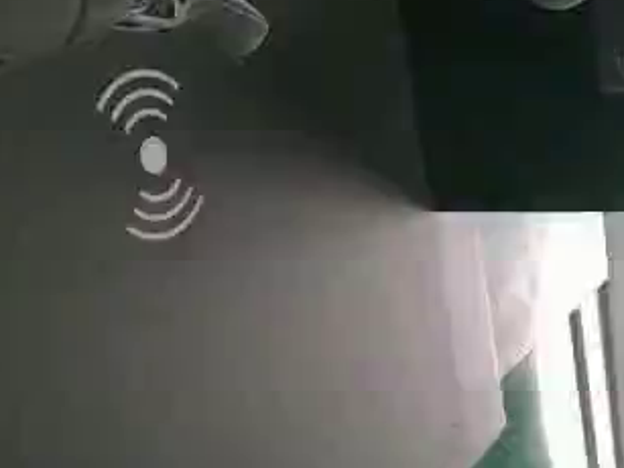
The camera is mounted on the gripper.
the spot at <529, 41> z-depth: 25.2 cm
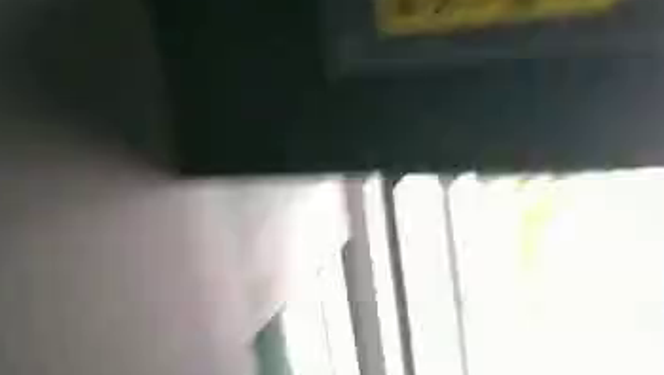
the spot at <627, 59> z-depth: 23.4 cm
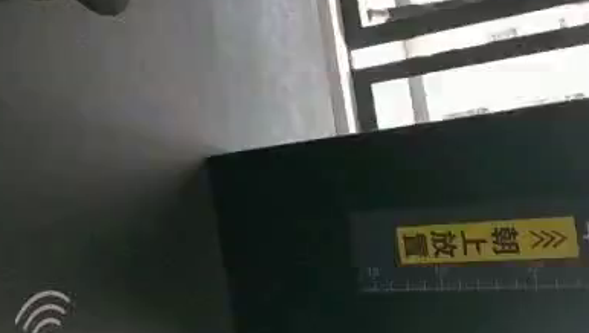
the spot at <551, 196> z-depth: 24.5 cm
